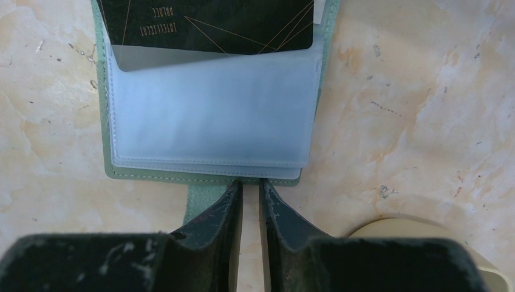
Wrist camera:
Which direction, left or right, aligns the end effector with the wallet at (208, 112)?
Left.
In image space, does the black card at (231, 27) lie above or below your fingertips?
Above.
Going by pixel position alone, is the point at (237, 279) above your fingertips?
No.
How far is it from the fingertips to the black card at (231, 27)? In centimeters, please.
~8.1 cm.
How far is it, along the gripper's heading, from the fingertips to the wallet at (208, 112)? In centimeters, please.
~1.2 cm.
